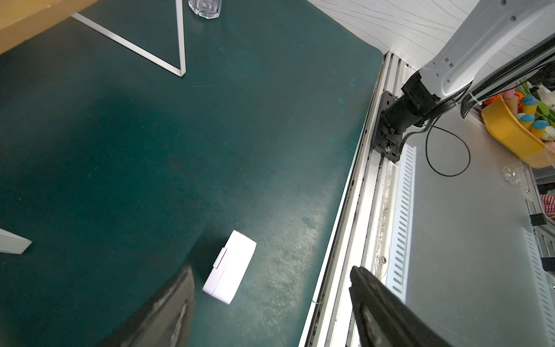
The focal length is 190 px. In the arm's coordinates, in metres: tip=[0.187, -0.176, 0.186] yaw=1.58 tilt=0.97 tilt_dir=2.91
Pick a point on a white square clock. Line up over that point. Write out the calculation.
White square clock: at (231, 270)
Going straight down, the gripper lands at: (237, 276)
Gap right in the picture: about -0.007 m
Gap up in the picture: about 0.005 m
Picture right, in the arm's axes = (cos(yaw), sin(yaw)) = (cos(1.58), sin(1.58)) = (-0.009, 1.000)
Picture up, in the arm's axes = (-sin(yaw), cos(yaw)) = (-1.000, -0.009)
Move = gap right * picture right + gap up * picture up = -0.007 * (-0.009, 1.000) + 0.005 * (-1.000, -0.009) = (-0.005, -0.007) m
New position = tip + move = (0.187, -0.176) + (-0.005, -0.007) = (0.182, -0.183) m
Length of the move = sqrt((-0.005)^2 + (-0.007)^2) = 0.009 m
Lined up to begin with (within 0.02 m)? 0.009 < 0.02, so yes
